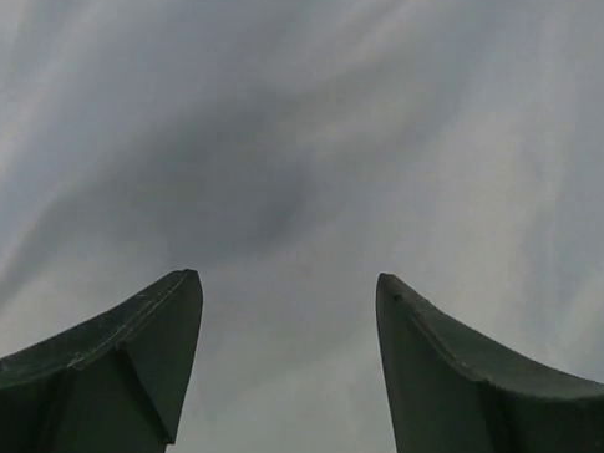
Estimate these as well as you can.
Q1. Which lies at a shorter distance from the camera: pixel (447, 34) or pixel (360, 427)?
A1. Pixel (447, 34) is nearer.

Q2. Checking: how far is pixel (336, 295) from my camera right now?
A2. Roughly 23.0 cm from the viewpoint.

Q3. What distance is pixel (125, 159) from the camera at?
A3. Around 18.1 cm.

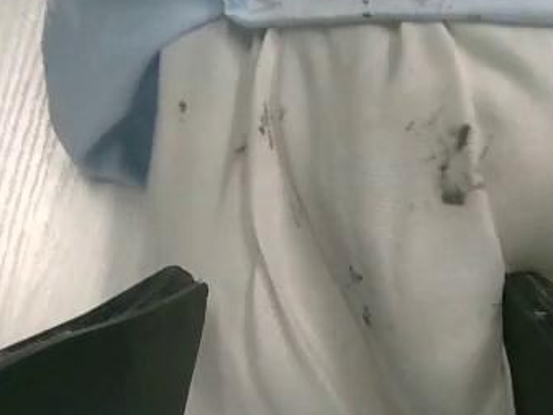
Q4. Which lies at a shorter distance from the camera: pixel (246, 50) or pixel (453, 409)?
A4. Pixel (453, 409) is nearer.

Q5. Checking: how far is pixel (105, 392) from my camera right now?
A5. Roughly 9.9 cm from the viewpoint.

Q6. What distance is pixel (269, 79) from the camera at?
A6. Around 16.9 cm.

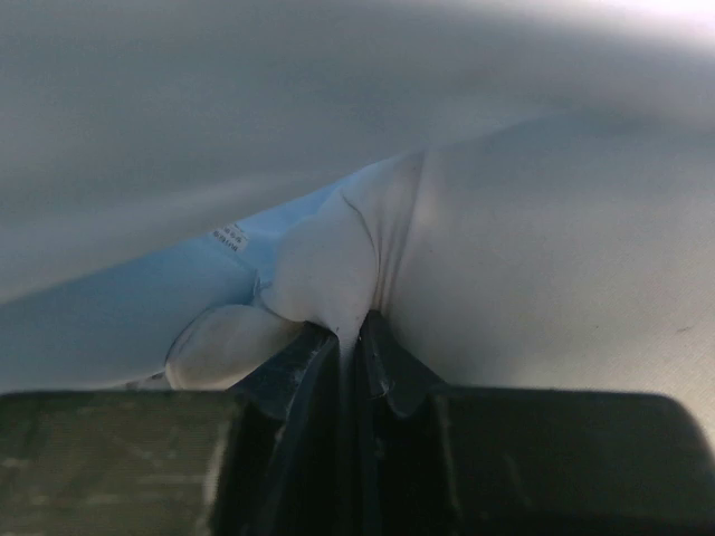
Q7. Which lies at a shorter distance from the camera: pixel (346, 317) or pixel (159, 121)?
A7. Pixel (346, 317) is nearer.

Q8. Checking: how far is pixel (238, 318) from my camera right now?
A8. Roughly 13.1 cm from the viewpoint.

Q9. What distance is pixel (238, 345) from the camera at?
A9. Around 12.8 cm.

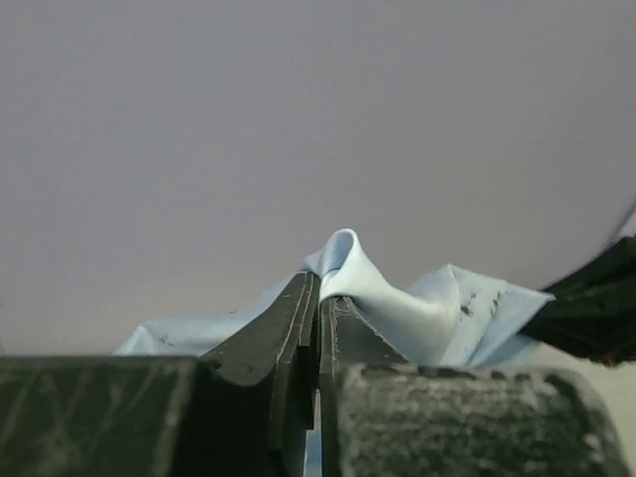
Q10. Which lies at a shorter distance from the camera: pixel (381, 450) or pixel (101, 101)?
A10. Pixel (381, 450) is nearer.

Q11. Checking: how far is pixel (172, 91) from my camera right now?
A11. Roughly 53.7 cm from the viewpoint.

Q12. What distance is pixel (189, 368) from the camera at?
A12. Around 3.5 cm.

